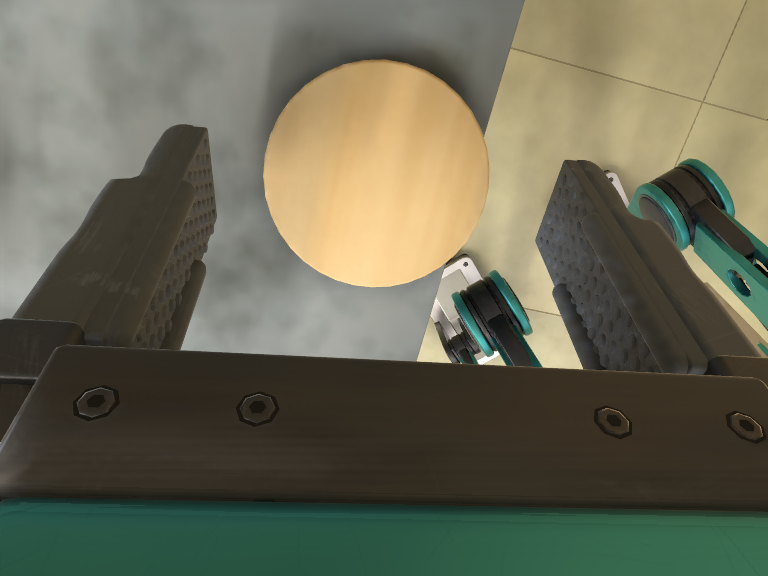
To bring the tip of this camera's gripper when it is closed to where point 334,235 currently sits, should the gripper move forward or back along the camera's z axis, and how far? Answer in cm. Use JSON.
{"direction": "forward", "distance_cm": 3.6}

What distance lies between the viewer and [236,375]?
65 mm

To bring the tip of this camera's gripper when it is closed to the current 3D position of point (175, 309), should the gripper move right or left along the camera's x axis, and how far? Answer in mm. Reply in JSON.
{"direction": "left", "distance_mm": 46}

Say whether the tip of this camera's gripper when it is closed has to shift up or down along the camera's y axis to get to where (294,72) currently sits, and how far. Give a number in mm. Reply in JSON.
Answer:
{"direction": "up", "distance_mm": 43}

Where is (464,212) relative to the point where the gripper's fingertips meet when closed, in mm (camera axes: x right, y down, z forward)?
(28, 2, 36)

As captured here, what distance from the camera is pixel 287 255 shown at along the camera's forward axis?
200mm

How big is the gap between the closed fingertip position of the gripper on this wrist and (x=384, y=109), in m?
0.036

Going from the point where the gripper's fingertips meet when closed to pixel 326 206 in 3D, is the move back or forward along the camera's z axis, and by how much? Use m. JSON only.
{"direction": "forward", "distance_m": 0.032}

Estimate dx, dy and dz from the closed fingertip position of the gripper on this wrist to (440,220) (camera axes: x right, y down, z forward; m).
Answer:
(0.019, 0.004, 0.036)

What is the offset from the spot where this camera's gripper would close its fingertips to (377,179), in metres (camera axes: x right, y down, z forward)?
(-0.003, -0.009, 0.029)

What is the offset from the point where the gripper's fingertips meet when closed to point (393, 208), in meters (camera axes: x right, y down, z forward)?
(0.003, 0.001, 0.033)

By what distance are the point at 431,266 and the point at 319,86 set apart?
72 millimetres

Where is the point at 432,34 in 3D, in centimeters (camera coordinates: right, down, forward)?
(1.6, -8.3, 17.5)

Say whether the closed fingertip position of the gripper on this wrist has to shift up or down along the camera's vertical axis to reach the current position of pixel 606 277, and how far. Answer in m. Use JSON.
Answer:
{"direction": "down", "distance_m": 0.026}

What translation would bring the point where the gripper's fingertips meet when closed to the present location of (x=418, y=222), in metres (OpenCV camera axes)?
(0.012, 0.005, 0.036)

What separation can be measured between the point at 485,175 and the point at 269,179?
2.88 inches

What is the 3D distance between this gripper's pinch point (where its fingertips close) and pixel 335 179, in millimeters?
34

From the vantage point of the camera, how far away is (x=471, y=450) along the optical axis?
0.061 m

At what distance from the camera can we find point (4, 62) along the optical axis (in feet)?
0.557

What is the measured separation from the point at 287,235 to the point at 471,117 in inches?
2.89
